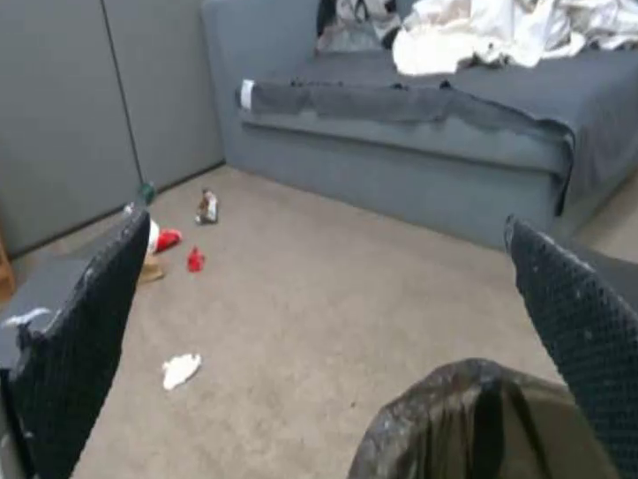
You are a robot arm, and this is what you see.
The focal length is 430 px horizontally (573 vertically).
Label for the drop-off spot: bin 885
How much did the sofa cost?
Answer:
Can't tell from the photo.
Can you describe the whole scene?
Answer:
A robot's gripper jaws frame a beige floor with several small pieces of litter on it. A blue-grey sofa with a dark cover and a heap of pale fabric stands at the back, next to a grey panelled surface. An open container with a dark plastic liner is in the foreground.
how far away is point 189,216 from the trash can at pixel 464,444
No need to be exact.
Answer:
approximately 1.32 m
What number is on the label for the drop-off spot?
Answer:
The drop-off spot is labelled bin 885.
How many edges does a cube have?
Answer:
A cube has twelve edges.
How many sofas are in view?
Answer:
There is one sofa in view.
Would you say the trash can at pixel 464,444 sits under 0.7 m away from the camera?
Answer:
yes
